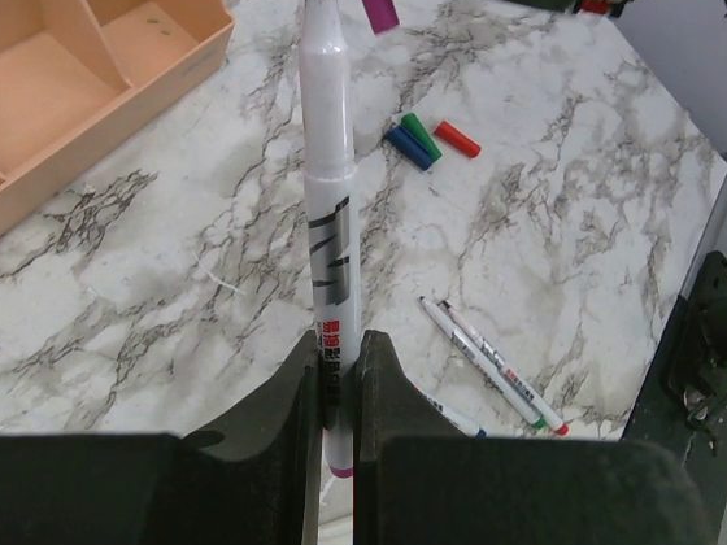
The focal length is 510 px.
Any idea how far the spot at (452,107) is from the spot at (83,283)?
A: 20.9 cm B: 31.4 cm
B
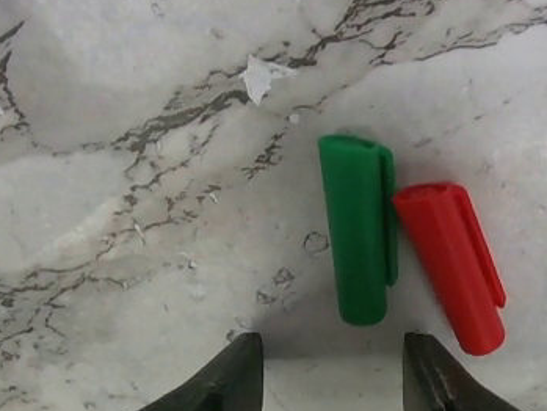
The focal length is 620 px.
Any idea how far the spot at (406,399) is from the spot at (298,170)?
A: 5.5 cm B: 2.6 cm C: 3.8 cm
A
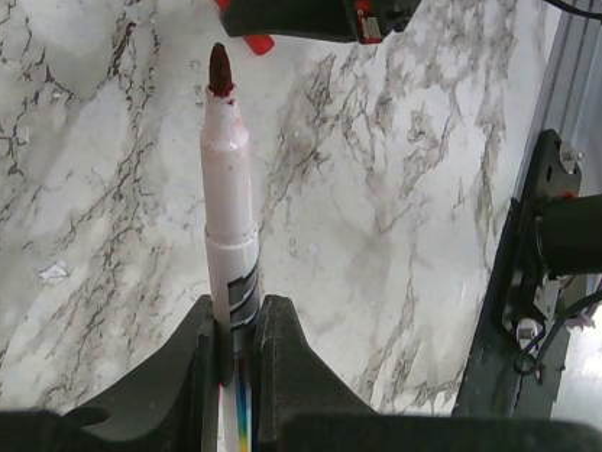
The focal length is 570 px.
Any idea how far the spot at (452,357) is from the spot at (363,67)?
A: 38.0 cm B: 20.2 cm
B
